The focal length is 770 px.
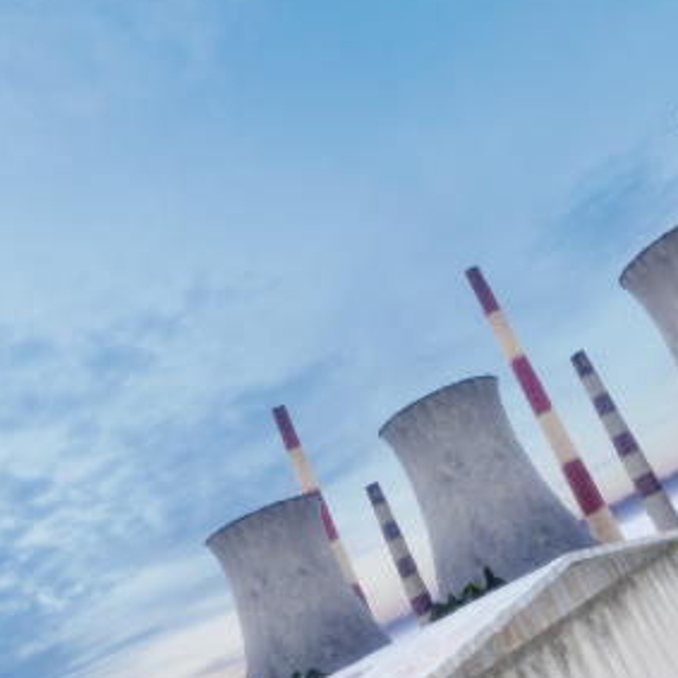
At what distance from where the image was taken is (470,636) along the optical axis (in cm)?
1153

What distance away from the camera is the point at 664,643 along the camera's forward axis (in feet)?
55.4

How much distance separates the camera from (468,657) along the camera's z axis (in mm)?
10993

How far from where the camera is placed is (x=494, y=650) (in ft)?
41.0

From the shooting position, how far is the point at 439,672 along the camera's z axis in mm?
10436

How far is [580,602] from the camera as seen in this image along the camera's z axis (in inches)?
600
